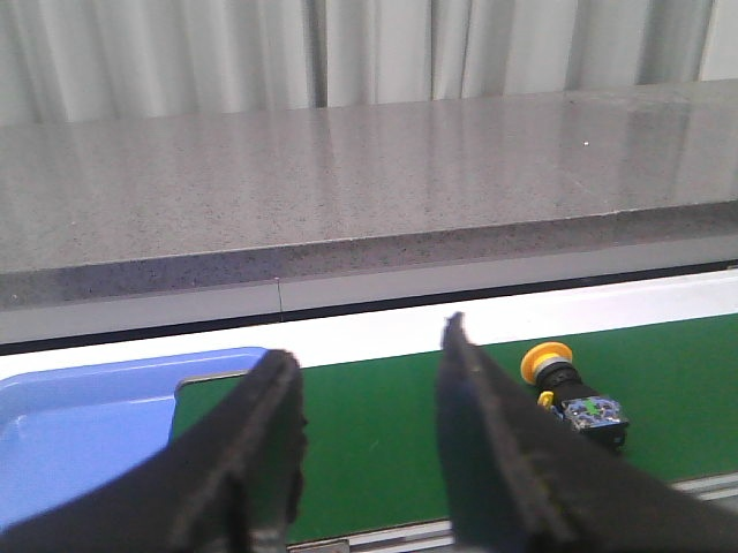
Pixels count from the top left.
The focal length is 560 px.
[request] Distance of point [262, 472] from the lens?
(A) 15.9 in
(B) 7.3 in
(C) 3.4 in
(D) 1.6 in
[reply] (C)
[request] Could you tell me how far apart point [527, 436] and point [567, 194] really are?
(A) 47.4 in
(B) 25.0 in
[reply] (B)
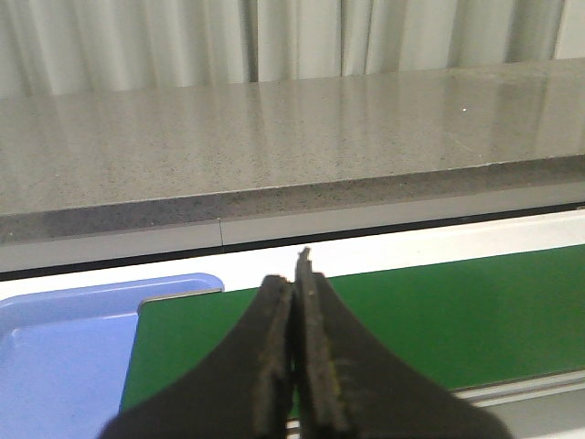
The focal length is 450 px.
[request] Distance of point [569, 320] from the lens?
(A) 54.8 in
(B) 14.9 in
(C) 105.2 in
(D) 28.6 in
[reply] (B)
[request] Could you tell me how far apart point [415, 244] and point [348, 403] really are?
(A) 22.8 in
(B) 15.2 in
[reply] (A)
